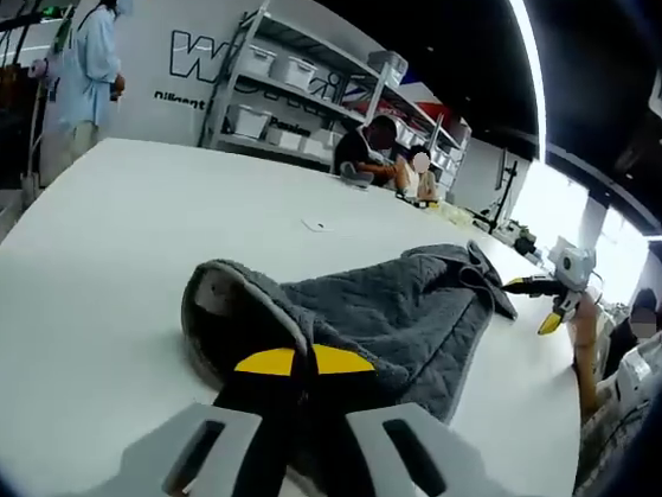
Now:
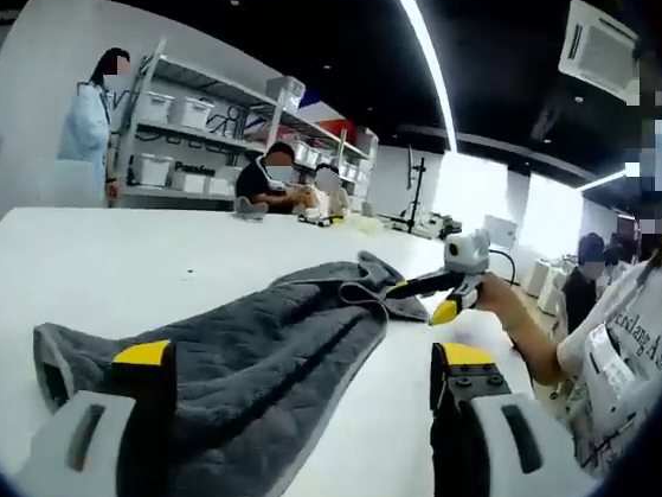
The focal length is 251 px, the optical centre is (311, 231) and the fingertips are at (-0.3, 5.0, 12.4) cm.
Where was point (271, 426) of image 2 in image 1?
[429, 383]
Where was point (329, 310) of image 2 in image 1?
[450, 287]
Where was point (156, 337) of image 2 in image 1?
[323, 286]
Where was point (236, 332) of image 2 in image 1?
[393, 292]
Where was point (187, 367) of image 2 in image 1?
[363, 321]
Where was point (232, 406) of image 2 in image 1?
[417, 363]
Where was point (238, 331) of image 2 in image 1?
[395, 291]
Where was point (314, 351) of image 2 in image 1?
[451, 321]
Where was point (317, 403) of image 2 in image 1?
[455, 368]
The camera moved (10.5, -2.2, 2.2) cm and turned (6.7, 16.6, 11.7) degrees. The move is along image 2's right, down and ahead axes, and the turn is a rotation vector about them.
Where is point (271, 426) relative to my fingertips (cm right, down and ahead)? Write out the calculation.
Same point in image 1: (429, 383)
Lens distortion: too large to triangulate
Depth by eye ~ 14.9 cm
Right of the camera ~ -3.2 cm
Down from the camera ~ 15.1 cm
Offset = (right, down, depth) - fingertips = (-3.2, 15.1, 14.9) - (-0.3, 5.0, 12.4) = (-2.9, 10.1, 2.5) cm
Would the fingertips close on that exact spot? no
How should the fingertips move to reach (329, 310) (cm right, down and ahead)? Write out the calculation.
Same point in image 1: (450, 287)
Lens distortion: too large to triangulate
Depth by eye ~ 35.7 cm
Right of the camera ~ 2.6 cm
Down from the camera ~ 11.5 cm
Offset = (right, down, depth) - fingertips = (2.6, 11.5, 35.7) - (-0.3, 5.0, 12.4) = (2.9, 6.5, 23.3) cm
Would the fingertips close on that exact spot? no
